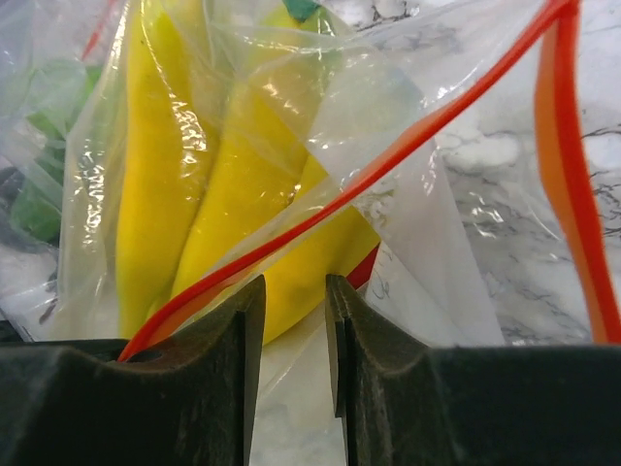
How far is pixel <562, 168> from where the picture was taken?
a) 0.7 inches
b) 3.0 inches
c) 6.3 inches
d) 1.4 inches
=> c) 6.3 inches
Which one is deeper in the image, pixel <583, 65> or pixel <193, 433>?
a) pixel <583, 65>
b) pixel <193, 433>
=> a) pixel <583, 65>
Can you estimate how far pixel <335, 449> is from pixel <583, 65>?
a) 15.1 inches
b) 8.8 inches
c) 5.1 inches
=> b) 8.8 inches
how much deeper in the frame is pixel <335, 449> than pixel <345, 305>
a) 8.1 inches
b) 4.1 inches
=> b) 4.1 inches
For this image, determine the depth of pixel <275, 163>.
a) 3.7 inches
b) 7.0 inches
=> b) 7.0 inches
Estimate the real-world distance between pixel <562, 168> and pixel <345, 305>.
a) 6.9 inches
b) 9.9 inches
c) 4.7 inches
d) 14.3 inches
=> c) 4.7 inches
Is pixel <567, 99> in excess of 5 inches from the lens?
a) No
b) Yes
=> b) Yes
